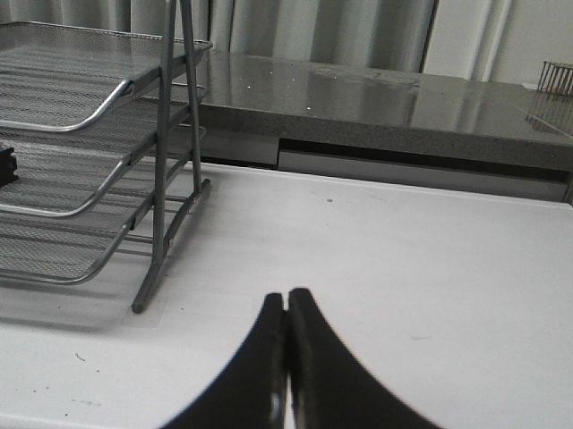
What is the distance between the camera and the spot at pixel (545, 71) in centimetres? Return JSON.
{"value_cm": 110.9}
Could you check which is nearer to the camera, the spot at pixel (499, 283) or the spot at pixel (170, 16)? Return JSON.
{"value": "spot at pixel (170, 16)"}
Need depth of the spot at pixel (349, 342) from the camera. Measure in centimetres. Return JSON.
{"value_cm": 37.3}
